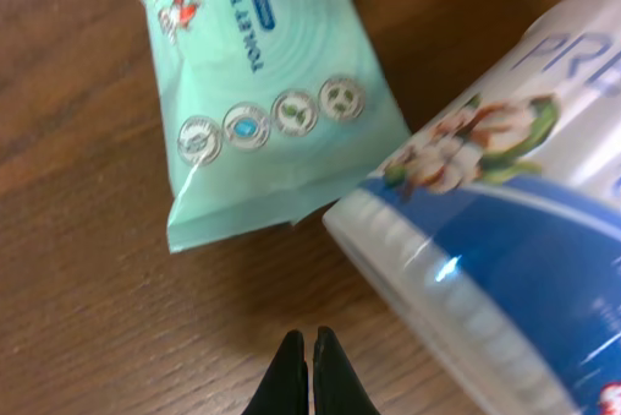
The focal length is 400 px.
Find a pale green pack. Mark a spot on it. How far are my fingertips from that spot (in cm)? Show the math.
Where the fingertips would meet: pixel (302, 364), depth ≈ 9.5 cm
Pale green pack: pixel (284, 123), depth ≈ 12.3 cm
Forward = object depth - fingertip depth = 12.3 - 9.5 = 2.8 cm
Right of the fingertips ≈ -0.6 cm
Down from the fingertips ≈ -6.4 cm
Distance = sqrt(forward^2 + right^2 + down^2) = sqrt(2.8^2 + (-0.6)^2 + (-6.4)^2) = 7.0 cm
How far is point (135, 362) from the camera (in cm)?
13.8
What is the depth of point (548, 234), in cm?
6.6
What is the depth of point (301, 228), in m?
0.141
